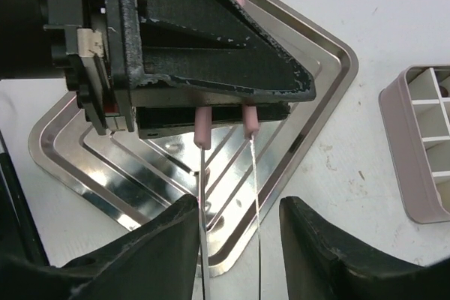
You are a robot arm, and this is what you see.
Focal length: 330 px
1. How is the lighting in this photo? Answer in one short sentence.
The scene is lit well enough to see clearly, with bright reflections on the shiny metal.
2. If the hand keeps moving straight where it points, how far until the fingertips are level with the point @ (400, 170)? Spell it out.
sixteen centimetres
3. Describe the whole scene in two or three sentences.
A shiny metal tray with raised ridges lies on a scuffed, pale surface, with a pinkish-grey divided box at the right. Above the tray is a worn black mechanical part with two pink tips, and a thin pale strand runs down from each tip. Two dark gripper fingers reach in from the bottom edge.
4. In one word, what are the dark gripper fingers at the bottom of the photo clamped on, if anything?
Nothing
